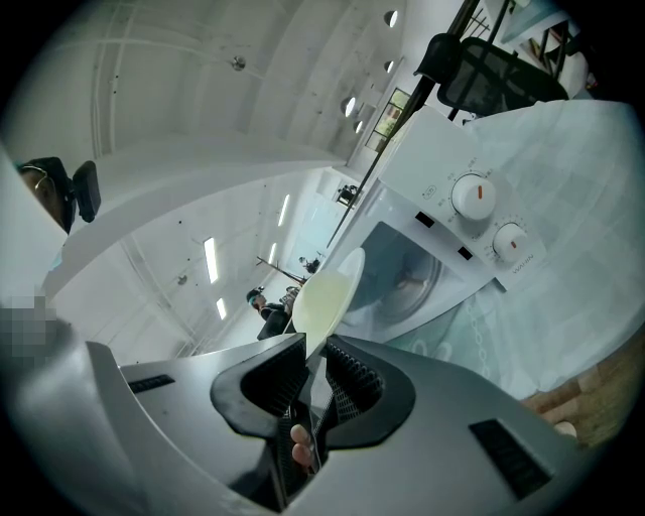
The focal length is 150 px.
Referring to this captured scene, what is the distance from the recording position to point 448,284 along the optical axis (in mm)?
221

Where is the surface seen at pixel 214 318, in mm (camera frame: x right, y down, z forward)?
(-3502, 1972, 4229)

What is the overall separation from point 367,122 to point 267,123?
13.661 feet

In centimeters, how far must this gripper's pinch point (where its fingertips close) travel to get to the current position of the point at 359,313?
37.4

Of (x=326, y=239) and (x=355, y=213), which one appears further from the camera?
(x=326, y=239)

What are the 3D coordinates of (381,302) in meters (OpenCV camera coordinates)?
(0.170, 0.124, 0.404)

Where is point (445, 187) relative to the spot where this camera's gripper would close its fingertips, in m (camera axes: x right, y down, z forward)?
(0.120, -0.117, 0.002)

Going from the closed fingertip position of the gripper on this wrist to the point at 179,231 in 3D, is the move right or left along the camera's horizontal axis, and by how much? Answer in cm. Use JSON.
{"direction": "left", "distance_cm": 268.2}

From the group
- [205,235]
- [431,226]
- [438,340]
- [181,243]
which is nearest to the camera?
[431,226]

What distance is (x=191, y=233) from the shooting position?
8.462 feet

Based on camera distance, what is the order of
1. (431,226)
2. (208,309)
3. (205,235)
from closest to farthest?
(431,226) → (205,235) → (208,309)

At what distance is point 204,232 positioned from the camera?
9.473 ft

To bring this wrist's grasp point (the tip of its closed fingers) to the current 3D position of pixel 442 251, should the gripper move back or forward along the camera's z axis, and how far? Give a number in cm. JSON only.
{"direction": "forward", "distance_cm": 6.7}

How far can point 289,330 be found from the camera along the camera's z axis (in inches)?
13.23

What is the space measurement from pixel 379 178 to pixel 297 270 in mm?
6074

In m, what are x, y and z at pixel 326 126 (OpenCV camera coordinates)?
(0.160, -4.162, 3.910)

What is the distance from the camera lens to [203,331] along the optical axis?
151.58 inches

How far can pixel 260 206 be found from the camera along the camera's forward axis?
4.391 meters

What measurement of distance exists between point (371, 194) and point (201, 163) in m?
1.643

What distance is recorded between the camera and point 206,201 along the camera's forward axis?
8.436 feet

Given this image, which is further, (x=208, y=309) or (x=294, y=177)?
(x=294, y=177)

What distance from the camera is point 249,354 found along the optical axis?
6.8cm

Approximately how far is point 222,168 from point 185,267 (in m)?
2.839

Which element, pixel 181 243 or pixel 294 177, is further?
pixel 294 177

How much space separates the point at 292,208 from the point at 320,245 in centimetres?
172.2

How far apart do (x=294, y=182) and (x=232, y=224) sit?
258.3 cm

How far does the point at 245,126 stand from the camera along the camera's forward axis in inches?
83.57
